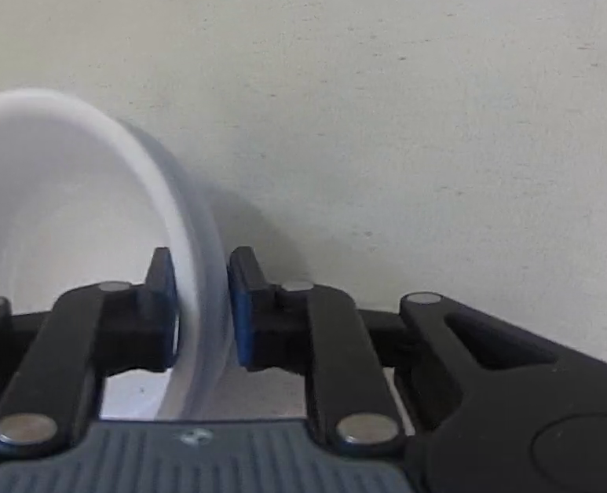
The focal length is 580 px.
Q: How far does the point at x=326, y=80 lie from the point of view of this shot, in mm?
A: 191 millimetres.
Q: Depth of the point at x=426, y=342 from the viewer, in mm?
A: 85 millimetres.
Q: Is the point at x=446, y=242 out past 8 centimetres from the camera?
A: Yes.
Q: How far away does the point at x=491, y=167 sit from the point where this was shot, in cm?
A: 17.4 centimetres.
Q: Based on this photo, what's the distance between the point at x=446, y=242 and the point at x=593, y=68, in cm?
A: 7.6 centimetres.
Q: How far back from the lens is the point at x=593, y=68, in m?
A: 0.169 metres.
